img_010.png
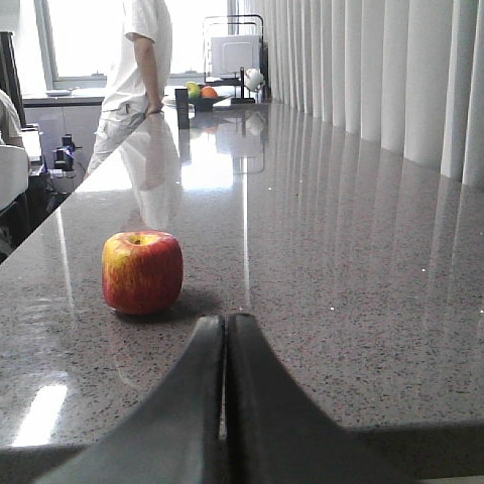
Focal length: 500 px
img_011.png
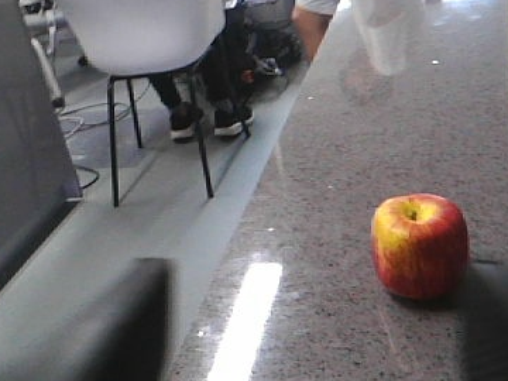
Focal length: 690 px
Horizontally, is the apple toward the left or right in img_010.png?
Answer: left
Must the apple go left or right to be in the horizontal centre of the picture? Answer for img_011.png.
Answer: left
